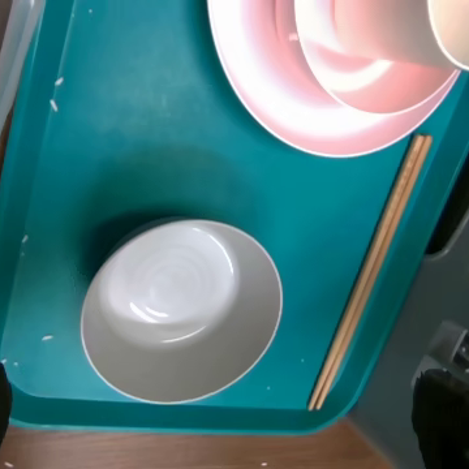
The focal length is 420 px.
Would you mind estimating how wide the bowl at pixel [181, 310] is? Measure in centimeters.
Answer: 11.9 cm, roughly.
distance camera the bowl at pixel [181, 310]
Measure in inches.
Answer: Depth: 11.6 in.
